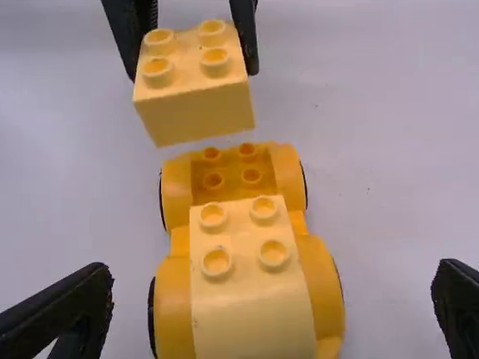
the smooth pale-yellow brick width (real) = 1.2 inches.
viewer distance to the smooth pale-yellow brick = 3.8 inches.
